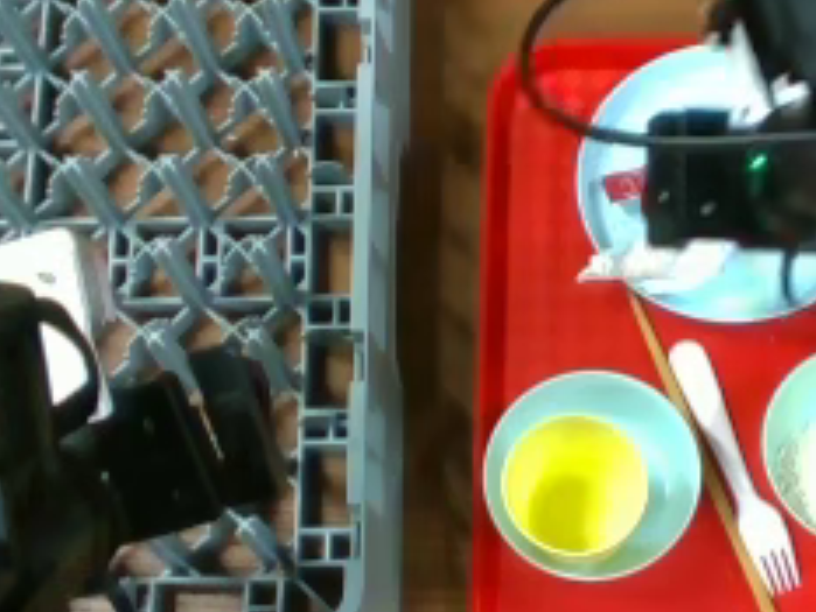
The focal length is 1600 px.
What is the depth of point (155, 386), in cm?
63.8
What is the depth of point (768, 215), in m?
0.762
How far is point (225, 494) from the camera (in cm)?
66.2
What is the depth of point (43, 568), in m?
0.523
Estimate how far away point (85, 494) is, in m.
0.597
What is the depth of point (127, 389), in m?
0.640
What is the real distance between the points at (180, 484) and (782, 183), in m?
0.301
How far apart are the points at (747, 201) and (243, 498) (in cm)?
27.6
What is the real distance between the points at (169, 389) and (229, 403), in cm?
2.9
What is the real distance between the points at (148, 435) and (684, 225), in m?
0.274
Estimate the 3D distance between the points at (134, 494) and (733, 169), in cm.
32.1
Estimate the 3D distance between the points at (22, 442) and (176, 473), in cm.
10.6
